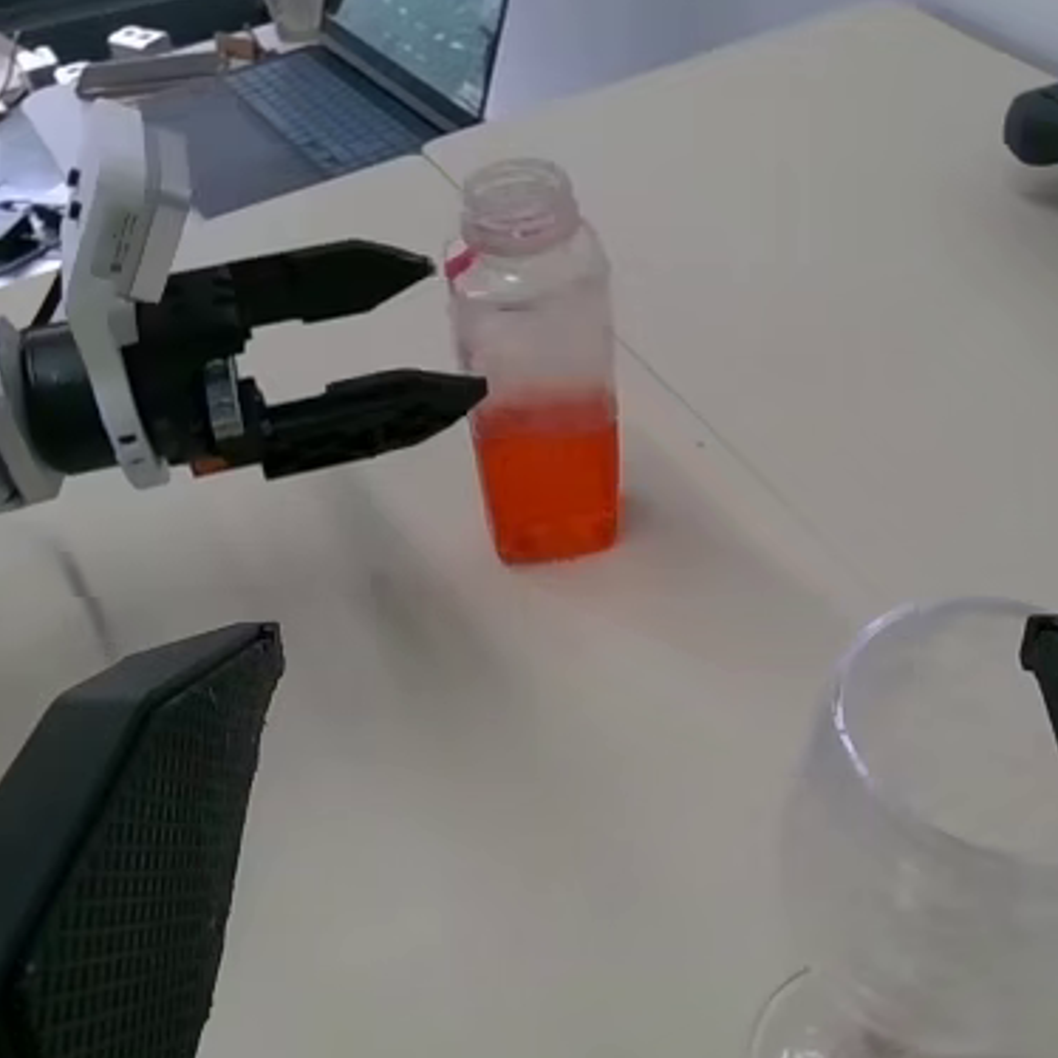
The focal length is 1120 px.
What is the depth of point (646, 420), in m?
0.51
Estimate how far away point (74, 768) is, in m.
0.07
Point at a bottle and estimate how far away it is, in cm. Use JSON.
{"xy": [530, 267], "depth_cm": 36.1}
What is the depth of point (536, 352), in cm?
37.7
